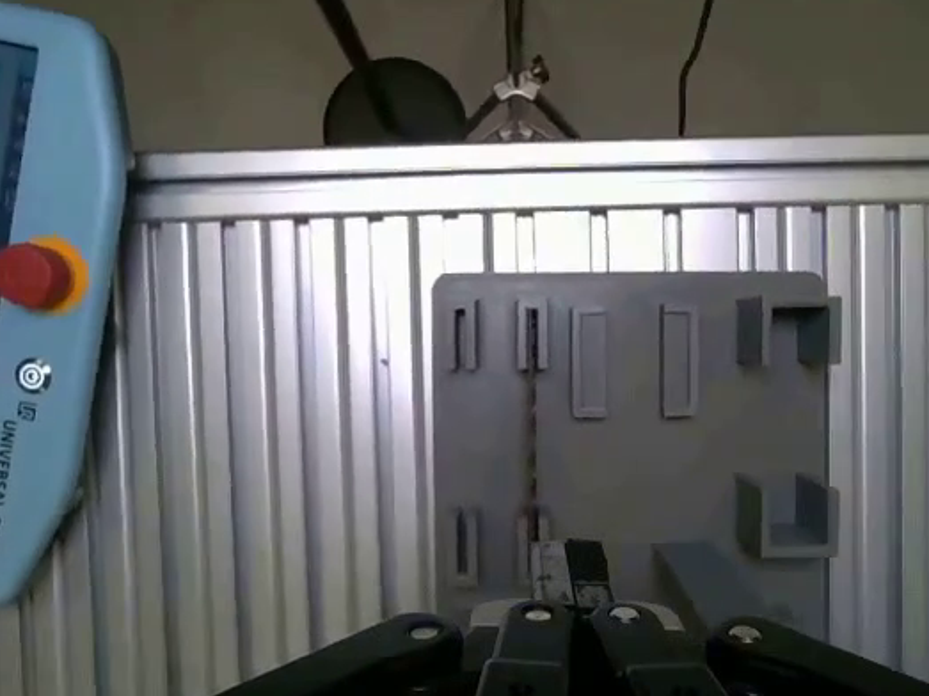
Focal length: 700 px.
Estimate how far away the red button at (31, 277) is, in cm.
31.6
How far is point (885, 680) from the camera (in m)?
0.093
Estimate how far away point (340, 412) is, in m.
0.377
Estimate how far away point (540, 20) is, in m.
1.154
